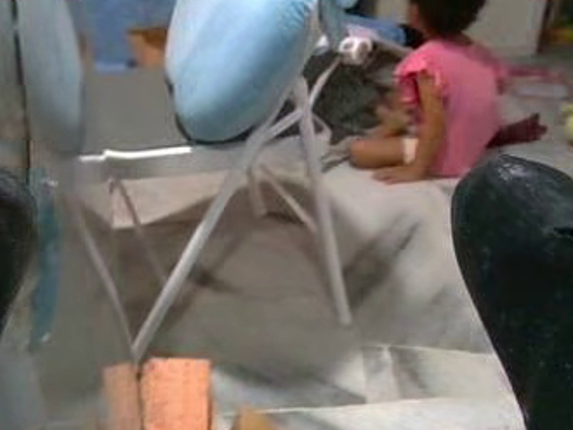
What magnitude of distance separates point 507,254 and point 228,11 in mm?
988

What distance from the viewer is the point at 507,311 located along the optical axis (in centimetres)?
9.2

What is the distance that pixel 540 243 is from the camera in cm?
8.1

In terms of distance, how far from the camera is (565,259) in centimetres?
7.7

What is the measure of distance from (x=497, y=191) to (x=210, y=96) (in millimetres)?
906

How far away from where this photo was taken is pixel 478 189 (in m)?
0.098

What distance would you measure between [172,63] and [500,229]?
1103 mm

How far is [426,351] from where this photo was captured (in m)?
1.266

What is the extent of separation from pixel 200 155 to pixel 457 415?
569 millimetres

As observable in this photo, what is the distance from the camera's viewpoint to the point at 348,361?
1.233 metres

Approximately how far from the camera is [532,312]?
0.086m

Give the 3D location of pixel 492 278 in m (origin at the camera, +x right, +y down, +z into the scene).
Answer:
(0.026, 0.008, 0.094)

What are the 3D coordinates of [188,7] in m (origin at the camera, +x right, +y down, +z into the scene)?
(-0.169, -0.357, 1.183)

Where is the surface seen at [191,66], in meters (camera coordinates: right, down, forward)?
(-0.145, -0.226, 1.053)

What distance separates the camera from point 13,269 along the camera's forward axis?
8.9cm

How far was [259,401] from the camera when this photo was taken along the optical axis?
1145 millimetres
